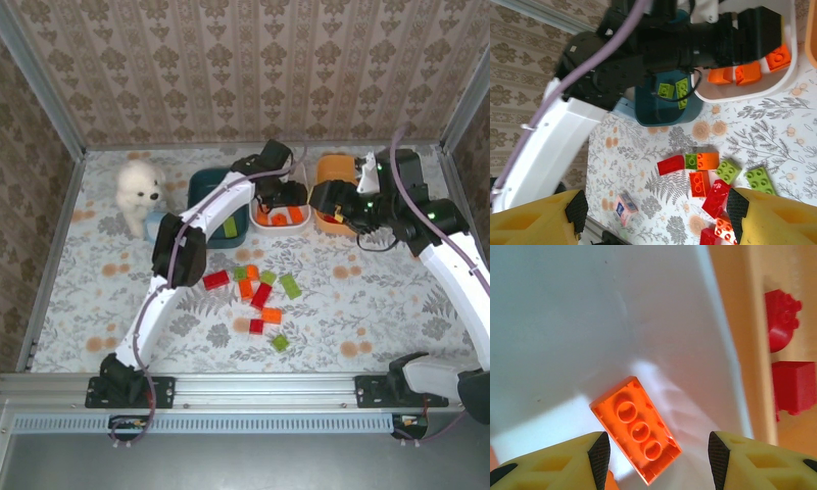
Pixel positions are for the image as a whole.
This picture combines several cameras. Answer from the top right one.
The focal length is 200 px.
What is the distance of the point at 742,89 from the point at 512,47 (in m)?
0.736

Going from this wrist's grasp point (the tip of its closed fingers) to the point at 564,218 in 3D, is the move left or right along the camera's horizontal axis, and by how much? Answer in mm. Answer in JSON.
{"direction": "left", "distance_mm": 34}

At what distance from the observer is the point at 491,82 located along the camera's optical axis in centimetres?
62.4

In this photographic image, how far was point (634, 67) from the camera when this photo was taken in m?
0.205

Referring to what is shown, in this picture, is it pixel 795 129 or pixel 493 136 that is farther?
pixel 493 136

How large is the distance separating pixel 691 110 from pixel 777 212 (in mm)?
322

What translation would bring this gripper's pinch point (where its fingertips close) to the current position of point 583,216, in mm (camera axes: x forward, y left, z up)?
(-3, 34, -7)

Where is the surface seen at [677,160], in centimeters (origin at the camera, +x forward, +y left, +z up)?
(42.7, -4.9, -8.2)

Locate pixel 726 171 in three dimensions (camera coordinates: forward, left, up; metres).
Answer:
(0.350, -0.126, -0.087)

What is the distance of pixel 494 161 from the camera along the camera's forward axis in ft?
2.046

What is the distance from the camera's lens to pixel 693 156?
0.405m

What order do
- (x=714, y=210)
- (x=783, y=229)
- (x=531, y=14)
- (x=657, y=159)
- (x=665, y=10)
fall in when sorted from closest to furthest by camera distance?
(x=783, y=229), (x=665, y=10), (x=714, y=210), (x=657, y=159), (x=531, y=14)

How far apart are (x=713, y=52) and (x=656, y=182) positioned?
350mm

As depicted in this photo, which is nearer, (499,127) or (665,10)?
(665,10)

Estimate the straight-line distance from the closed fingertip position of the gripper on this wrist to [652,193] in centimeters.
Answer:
43.4

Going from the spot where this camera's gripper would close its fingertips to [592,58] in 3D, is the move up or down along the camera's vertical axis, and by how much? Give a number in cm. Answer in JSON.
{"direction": "up", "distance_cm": 9.3}

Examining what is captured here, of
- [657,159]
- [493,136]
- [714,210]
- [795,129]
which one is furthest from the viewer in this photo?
[493,136]

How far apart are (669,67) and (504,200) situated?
0.248 metres

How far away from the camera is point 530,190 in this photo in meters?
0.230

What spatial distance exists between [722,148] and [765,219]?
0.330 meters

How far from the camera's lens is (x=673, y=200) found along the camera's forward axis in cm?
45.2

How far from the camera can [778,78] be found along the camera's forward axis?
0.316 m

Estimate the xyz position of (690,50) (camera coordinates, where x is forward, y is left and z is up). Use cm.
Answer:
(23.8, -4.2, 8.6)

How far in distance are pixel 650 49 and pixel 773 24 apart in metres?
0.152

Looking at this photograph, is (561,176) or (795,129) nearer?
(561,176)

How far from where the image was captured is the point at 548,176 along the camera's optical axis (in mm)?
234

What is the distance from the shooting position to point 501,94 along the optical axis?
642 mm
